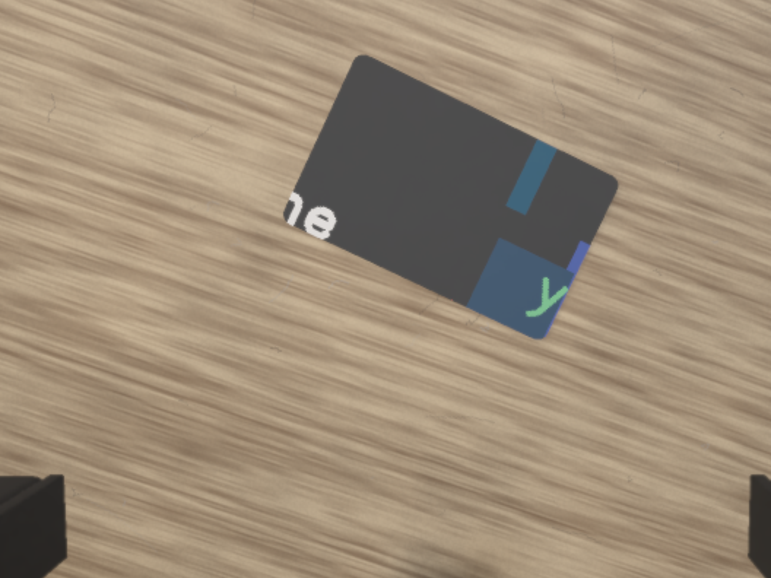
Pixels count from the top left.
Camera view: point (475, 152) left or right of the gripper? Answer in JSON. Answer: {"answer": "right"}
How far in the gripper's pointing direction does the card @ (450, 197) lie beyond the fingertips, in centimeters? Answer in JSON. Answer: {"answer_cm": 11.7}
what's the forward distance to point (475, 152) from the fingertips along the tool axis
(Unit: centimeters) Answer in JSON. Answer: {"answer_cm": 11.7}
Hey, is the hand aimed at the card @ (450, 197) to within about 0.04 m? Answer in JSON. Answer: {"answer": false}
